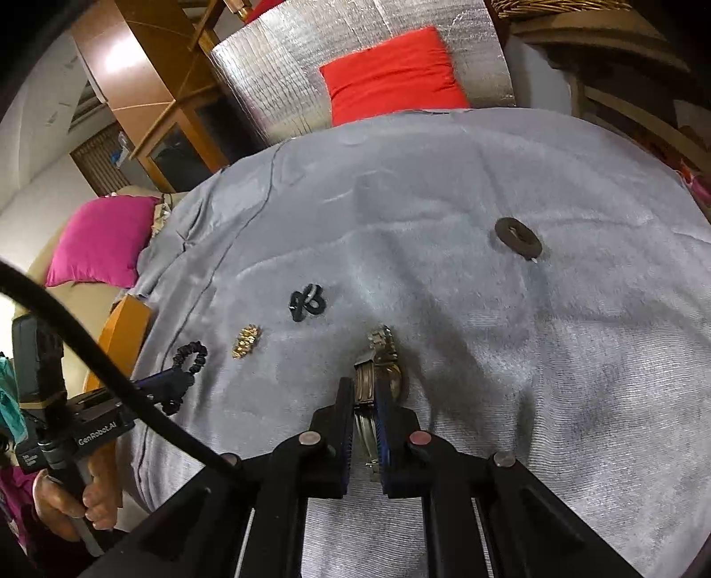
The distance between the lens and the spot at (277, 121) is 0.84 m.
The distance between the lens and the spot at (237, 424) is 0.19 m.
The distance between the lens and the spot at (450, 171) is 0.28 m.
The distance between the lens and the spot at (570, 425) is 0.10 m.
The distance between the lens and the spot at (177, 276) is 0.46 m.
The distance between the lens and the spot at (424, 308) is 0.18 m.
